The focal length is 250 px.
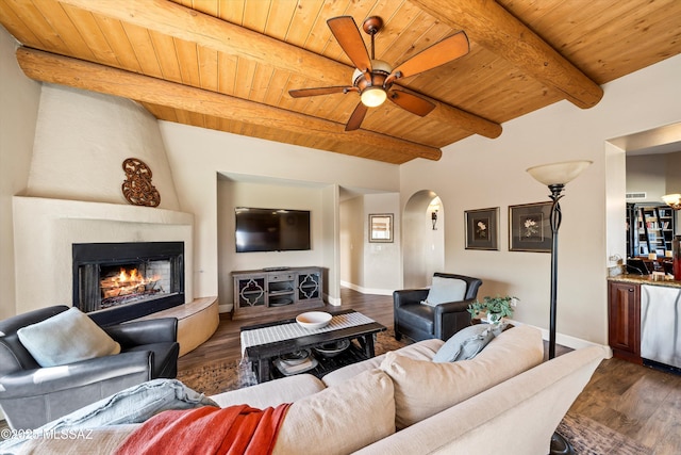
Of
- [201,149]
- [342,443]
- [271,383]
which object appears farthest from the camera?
[201,149]

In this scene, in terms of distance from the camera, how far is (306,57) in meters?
2.11

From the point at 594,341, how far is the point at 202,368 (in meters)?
4.08

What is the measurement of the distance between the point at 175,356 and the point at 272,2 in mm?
2646

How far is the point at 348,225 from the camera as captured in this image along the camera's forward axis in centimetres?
637

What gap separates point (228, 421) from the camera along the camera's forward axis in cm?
64

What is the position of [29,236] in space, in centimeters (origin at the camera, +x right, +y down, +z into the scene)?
(-263, 7, 212)

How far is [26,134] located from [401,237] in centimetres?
515

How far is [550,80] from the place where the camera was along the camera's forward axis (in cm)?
220

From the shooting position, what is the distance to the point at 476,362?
42.9 inches

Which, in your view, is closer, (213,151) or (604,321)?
(604,321)

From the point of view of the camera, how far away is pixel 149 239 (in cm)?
299

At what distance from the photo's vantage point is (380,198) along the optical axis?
5504 millimetres

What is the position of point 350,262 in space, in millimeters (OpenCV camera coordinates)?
(250, 870, 6219)

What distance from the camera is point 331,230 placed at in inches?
185

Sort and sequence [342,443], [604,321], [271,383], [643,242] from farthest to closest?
[643,242]
[604,321]
[271,383]
[342,443]

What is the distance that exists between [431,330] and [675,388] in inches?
74.8

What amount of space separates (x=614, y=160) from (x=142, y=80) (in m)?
4.94

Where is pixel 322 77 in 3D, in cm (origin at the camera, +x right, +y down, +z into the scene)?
(-15, -132, 220)

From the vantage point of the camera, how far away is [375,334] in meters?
2.37

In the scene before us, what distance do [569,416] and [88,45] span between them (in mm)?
4652

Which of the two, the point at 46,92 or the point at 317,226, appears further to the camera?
the point at 317,226

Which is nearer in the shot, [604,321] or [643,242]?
[604,321]
